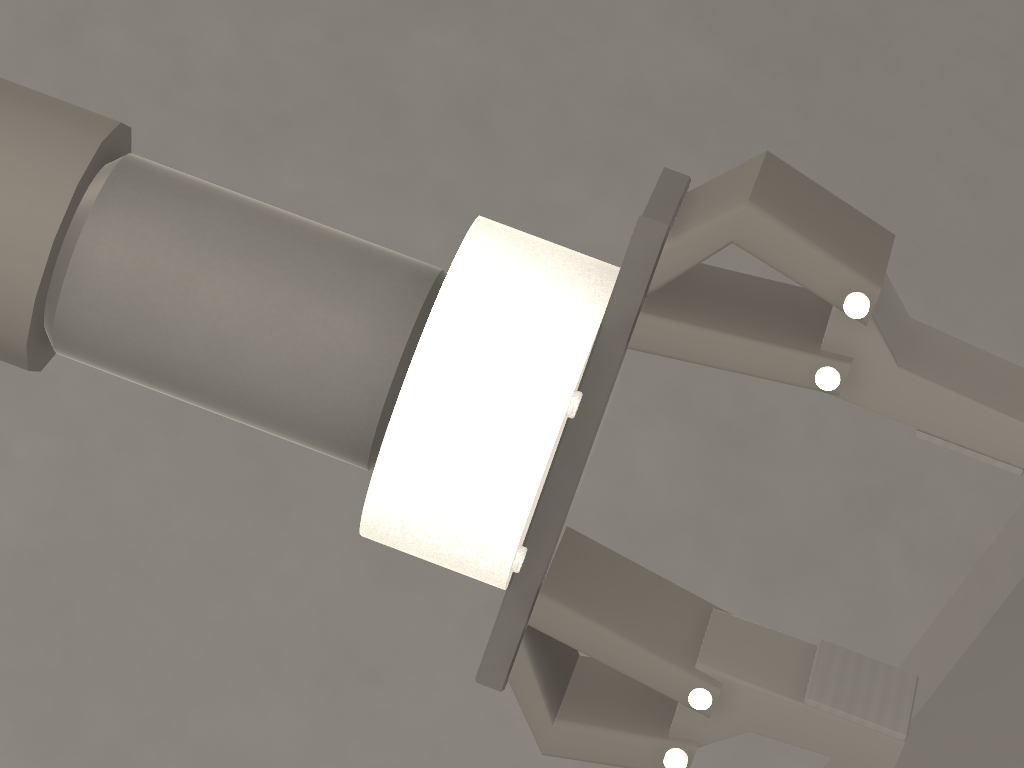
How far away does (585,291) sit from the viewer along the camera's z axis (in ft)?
1.861

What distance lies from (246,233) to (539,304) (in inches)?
2.23

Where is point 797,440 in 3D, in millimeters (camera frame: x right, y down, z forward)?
(181, 36, 1990)

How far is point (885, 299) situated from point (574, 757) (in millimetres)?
109

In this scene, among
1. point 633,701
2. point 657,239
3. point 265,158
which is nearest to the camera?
point 657,239

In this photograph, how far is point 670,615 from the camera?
1.972 ft

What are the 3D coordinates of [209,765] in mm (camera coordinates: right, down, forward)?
(-169, 213, 1759)

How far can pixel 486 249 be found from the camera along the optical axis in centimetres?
56.9

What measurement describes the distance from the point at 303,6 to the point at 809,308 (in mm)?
1542

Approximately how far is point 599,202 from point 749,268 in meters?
0.107

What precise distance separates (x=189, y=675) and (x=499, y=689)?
47.46 inches

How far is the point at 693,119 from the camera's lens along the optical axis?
2117 mm

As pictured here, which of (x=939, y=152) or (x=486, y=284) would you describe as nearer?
(x=486, y=284)

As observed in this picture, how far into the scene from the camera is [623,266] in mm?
557

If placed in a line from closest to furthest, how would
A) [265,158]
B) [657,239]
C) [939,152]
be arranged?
[657,239]
[265,158]
[939,152]

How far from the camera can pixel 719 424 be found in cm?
198.1

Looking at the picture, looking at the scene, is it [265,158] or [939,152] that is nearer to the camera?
[265,158]

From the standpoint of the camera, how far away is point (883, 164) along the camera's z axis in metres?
2.139

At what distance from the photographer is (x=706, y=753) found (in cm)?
184.6

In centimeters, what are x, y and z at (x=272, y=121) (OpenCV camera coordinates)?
(-15.4, -16.9, 202.3)

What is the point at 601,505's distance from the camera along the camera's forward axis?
1924 millimetres

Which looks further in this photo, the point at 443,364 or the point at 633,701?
the point at 633,701

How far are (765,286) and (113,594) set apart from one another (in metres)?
1.264
